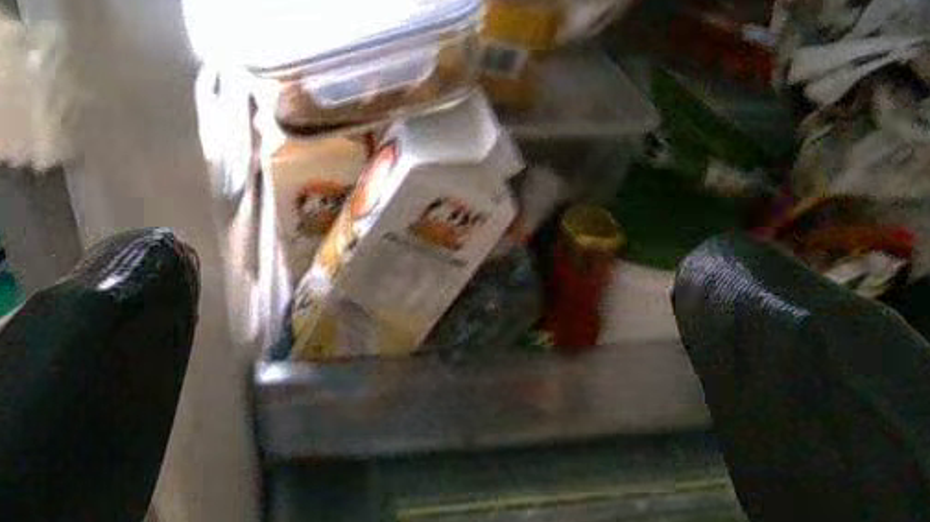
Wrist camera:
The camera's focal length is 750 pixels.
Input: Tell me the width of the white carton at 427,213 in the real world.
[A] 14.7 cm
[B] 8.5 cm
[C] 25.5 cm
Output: B
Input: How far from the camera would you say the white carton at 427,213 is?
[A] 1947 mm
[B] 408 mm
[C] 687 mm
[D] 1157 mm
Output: B
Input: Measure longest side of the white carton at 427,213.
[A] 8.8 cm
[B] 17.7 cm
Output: B
